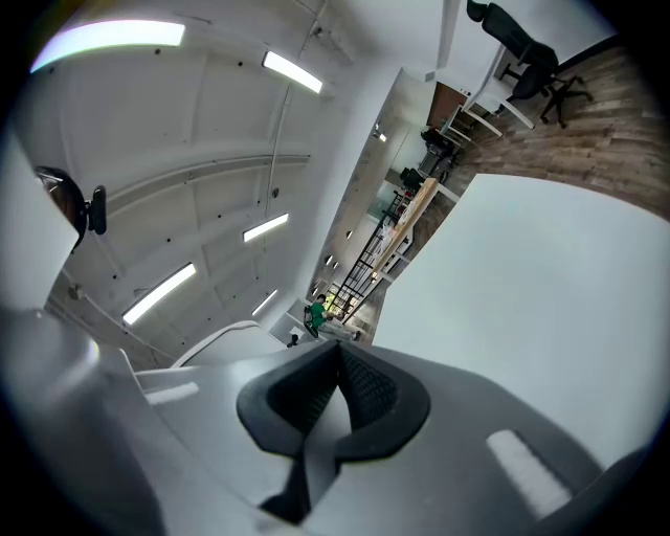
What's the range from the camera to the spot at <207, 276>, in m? 2.739
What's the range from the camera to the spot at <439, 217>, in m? 2.432
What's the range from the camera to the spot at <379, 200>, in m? 4.706
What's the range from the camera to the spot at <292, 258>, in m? 5.263
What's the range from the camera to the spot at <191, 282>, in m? 2.388
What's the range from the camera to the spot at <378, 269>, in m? 1.469
